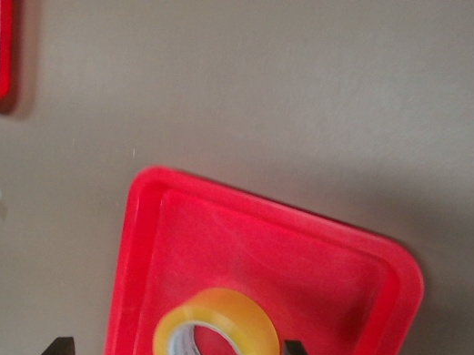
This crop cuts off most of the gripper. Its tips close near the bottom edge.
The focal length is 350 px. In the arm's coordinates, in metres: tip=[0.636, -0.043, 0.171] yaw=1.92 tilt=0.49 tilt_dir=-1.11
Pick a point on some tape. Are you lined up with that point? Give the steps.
Tape: at (217, 354)
Going straight down, the gripper lands at: (282, 257)
Error right in the image ≈ -0.066 m
Error up in the image ≈ -0.113 m
Image right, in the arm's axes = (cos(yaw), sin(yaw)) = (cos(1.92), sin(1.92)) = (-0.342, 0.940)
Image up, in the arm's axes = (-sin(yaw), cos(yaw)) = (-0.940, -0.342)
Move = error right · image right + error up · image up = -0.066 · (-0.342, 0.940) + (-0.113) · (-0.940, -0.342) = (0.129, -0.023) m
New position = tip + move = (0.636, -0.043) + (0.129, -0.023) = (0.765, -0.066) m
Distance to move = √(0.129² + (-0.023)²) = 0.131 m
Lined up (within 0.02 m)? 0.131 ≥ 0.02, so no
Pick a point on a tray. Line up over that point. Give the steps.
Tray: at (304, 247)
Going straight down, the gripper lands at: (282, 257)
Error right in the image ≈ 0.019 m
Error up in the image ≈ 0.012 m
Image right, in the arm's axes = (cos(yaw), sin(yaw)) = (cos(1.92), sin(1.92)) = (-0.342, 0.940)
Image up, in the arm's axes = (-sin(yaw), cos(yaw)) = (-0.940, -0.342)
Move = error right · image right + error up · image up = 0.019 · (-0.342, 0.940) + 0.012 · (-0.940, -0.342) = (-0.018, 0.014) m
New position = tip + move = (0.636, -0.043) + (-0.018, 0.014) = (0.618, -0.029) m
Distance to move = √((-0.018)² + 0.014²) = 0.023 m
Lined up before the move (within 0.02 m)? 0.023 ≥ 0.02, so no
